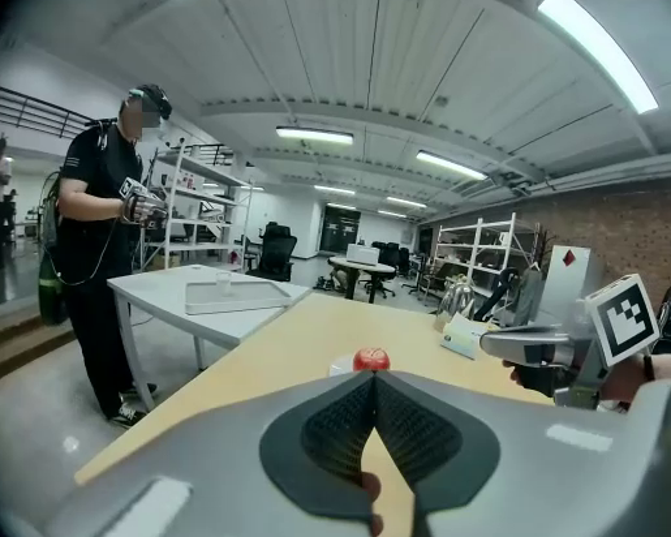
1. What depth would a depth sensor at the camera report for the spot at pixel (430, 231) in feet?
Approx. 15.4ft.
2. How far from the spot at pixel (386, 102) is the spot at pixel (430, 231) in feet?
Approx. 11.4ft.
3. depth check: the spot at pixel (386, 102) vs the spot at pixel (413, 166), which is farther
The spot at pixel (413, 166).
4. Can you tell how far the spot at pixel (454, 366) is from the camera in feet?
Approx. 1.5ft.
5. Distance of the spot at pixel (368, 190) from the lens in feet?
Approx. 16.7ft.
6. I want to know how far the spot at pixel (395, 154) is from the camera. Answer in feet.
Approx. 10.9ft.
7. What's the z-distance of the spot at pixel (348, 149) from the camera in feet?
Approx. 11.7ft.
